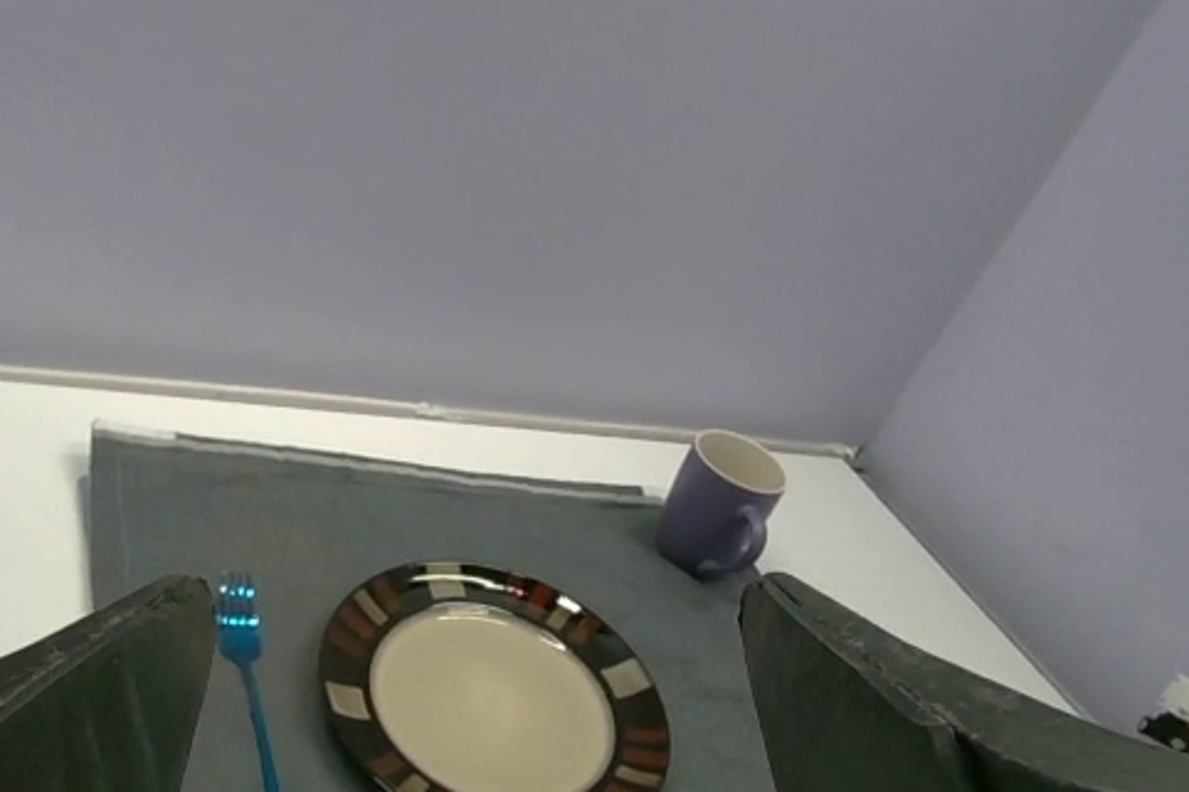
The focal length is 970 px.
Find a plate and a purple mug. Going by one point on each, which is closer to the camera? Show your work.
Plate: at (494, 706), depth ≈ 59.0 cm
Purple mug: at (731, 484), depth ≈ 72.9 cm
Depths: 59.0 < 72.9
Closer to the camera: plate
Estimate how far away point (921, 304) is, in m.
1.003
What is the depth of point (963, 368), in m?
1.017
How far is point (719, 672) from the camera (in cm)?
69.4
